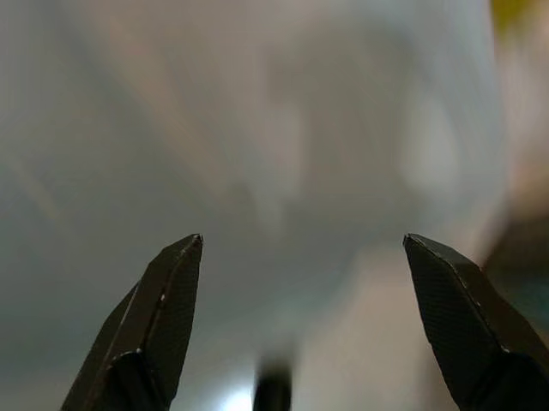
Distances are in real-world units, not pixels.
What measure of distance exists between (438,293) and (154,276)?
7.1cm

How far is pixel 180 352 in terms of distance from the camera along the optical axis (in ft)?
0.275

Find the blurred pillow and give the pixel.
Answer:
[258, 129]

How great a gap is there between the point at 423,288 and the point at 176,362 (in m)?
0.069

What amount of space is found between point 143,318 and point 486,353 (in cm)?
7.0

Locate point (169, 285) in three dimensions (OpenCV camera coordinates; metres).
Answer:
(-0.024, 0.019, 0.080)

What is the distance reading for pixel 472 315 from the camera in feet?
0.243

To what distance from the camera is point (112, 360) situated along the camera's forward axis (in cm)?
6.4

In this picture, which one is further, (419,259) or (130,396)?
(419,259)

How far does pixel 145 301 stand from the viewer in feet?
0.247

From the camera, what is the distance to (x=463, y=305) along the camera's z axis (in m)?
0.077

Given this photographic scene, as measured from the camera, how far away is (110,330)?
2.78 inches

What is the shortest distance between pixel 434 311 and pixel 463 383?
1.8cm

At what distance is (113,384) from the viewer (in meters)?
0.063

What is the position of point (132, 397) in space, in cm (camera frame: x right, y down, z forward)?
(-2.8, 3.9, 6.9)

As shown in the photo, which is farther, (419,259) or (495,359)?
(419,259)

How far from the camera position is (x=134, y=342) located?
67mm
